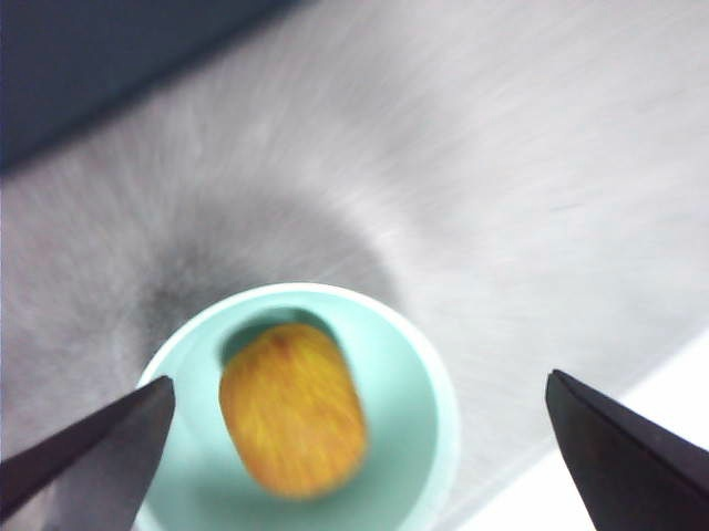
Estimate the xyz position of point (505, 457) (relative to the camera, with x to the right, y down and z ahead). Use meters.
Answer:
(0.077, 0.104, 0.273)

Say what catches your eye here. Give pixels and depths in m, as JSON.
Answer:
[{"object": "golden oval fruit", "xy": [294, 410], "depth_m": 0.205}, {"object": "bowl", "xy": [438, 387], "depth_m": 0.213}]

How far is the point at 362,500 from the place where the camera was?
0.743 feet

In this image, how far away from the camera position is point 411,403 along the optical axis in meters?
0.223

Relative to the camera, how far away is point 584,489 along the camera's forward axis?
106mm

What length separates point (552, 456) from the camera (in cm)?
28.0

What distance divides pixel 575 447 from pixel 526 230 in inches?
6.98

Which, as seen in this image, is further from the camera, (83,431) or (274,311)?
(274,311)

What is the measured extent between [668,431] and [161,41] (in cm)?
23.8

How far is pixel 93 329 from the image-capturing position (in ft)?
0.760

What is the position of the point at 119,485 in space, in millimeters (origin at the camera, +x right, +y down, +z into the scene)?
(-48, 43, 99)

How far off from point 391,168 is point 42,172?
16.0cm

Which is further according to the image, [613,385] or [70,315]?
[613,385]

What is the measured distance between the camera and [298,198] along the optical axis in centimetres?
24.6

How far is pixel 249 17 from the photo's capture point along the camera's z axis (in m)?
0.232

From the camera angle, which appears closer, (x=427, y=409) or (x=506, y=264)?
(x=427, y=409)

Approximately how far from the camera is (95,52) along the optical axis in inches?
8.74

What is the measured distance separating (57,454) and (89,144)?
180mm
